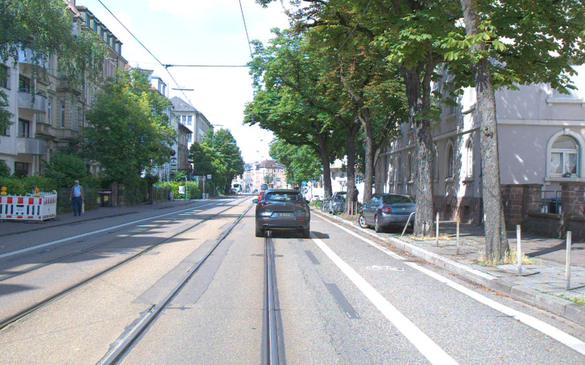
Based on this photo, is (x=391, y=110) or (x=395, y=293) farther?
(x=391, y=110)

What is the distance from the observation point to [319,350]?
6438 mm

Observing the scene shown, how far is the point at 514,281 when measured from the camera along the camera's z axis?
36.8 feet

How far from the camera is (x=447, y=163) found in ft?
110

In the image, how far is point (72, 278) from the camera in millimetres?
11257

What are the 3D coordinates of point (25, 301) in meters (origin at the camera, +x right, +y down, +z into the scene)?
(-3.58, 1.53, 8.79)

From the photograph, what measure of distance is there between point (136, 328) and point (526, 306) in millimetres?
5537

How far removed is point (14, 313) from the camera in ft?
26.6

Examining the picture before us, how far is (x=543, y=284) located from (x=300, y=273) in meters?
4.27

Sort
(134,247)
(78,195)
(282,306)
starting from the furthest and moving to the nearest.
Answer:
(78,195)
(134,247)
(282,306)

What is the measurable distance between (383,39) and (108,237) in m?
10.1

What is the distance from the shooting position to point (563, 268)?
41.2ft

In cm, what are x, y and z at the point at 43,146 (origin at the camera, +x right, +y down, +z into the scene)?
(-1737, -240, 4574)

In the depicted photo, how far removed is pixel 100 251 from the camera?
16.1 meters

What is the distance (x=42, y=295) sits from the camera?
9.38 m

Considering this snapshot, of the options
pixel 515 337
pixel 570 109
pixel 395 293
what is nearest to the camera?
pixel 515 337

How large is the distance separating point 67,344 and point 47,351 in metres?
0.30

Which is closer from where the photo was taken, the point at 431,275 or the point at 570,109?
the point at 431,275

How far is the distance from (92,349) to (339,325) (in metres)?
2.82

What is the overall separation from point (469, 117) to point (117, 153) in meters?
30.4

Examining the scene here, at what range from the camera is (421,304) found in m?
9.48

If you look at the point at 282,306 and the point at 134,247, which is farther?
the point at 134,247

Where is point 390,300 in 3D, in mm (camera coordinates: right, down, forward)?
(1414, 1633, 9570)
